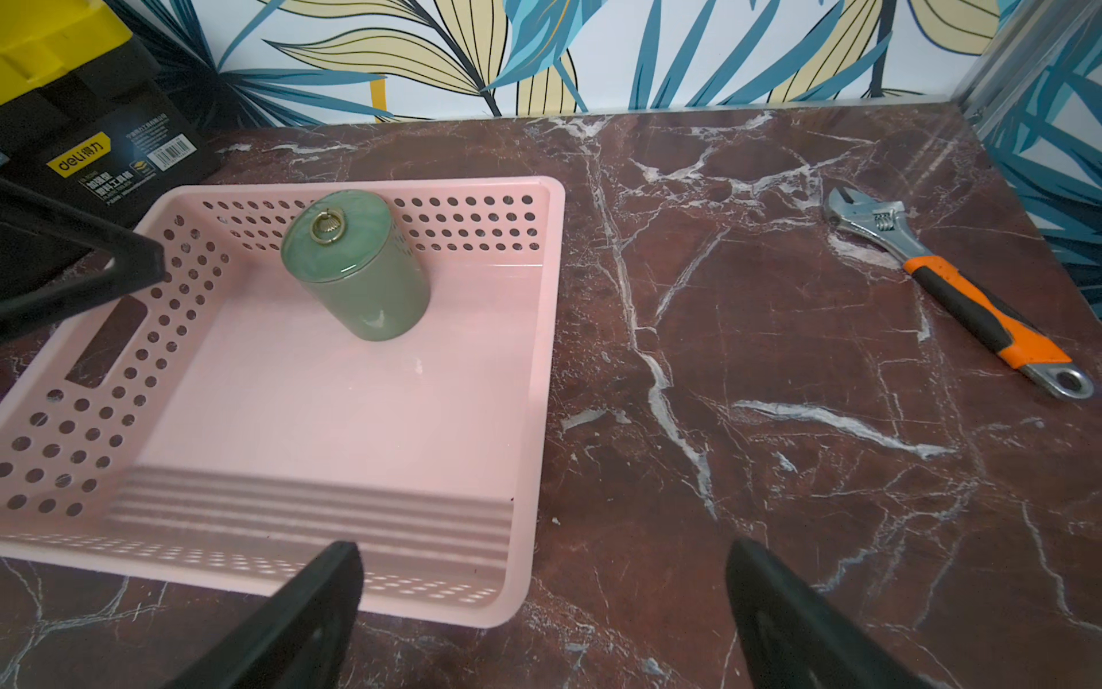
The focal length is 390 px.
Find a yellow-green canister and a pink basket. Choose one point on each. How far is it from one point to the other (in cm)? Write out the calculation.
Yellow-green canister: at (346, 252), depth ≈ 25.9 cm
Pink basket: at (262, 436), depth ≈ 30.0 cm
Gap across the image ≈ 15.1 cm
Depth gap = 30.0 − 25.9 = 4.1 cm
Straight-line distance = √(gap across the image² + depth gap²) = √(15.1² + 4.1²) = 15.6 cm
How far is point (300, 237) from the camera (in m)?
0.27
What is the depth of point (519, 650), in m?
0.22
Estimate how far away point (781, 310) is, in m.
0.30
